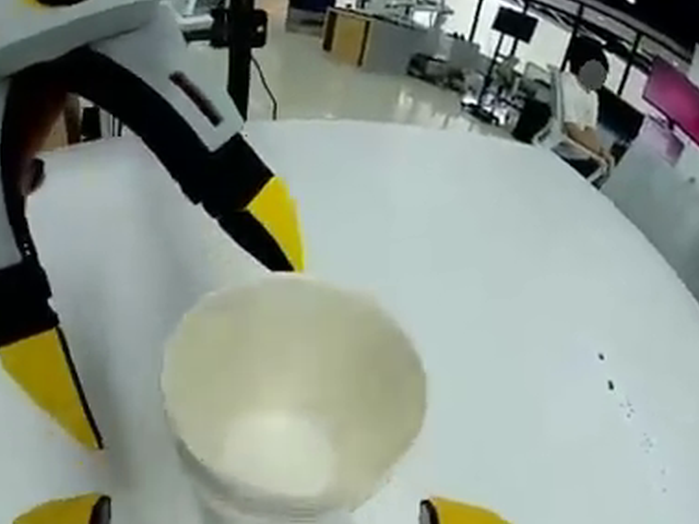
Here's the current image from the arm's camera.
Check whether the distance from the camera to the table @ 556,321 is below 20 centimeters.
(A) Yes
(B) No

B

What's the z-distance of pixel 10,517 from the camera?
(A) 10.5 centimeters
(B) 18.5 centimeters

A

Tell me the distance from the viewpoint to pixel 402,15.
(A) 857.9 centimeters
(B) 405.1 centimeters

B

